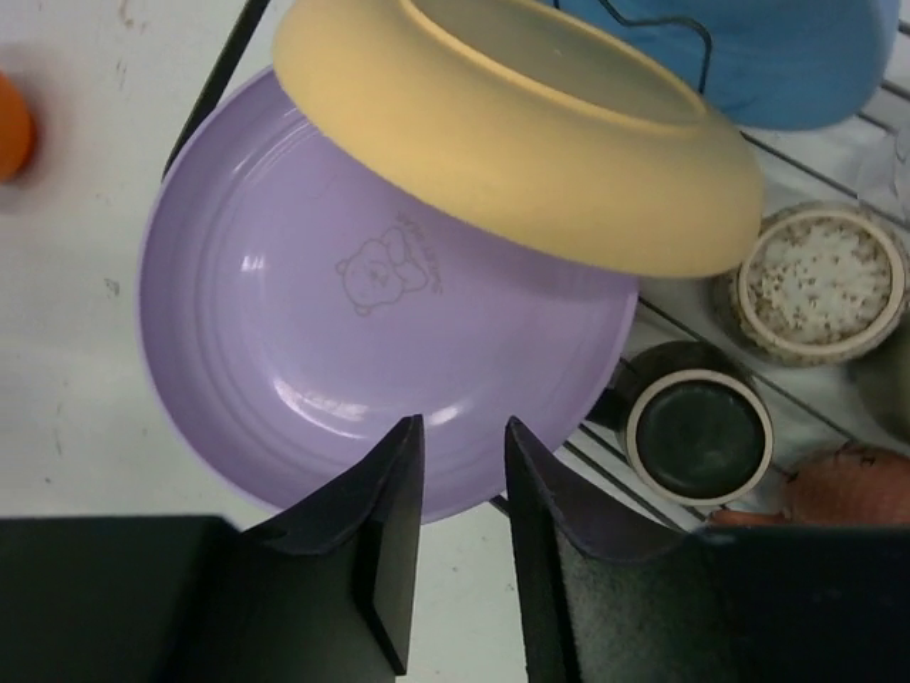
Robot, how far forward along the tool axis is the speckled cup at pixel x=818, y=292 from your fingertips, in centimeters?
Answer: Approx. 7.6 cm
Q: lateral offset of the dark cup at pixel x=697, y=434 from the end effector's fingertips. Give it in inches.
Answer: Right 3.2 in
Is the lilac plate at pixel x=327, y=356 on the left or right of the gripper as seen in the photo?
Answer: Left
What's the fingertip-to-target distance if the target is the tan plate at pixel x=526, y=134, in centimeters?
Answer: Approx. 7.6 cm
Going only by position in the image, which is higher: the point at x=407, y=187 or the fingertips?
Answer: The point at x=407, y=187
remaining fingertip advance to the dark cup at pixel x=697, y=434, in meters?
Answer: Approx. 0.020 m
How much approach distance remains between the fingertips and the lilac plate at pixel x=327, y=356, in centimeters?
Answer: Approx. 6.4 cm
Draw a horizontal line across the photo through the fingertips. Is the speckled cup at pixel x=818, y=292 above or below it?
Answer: Above
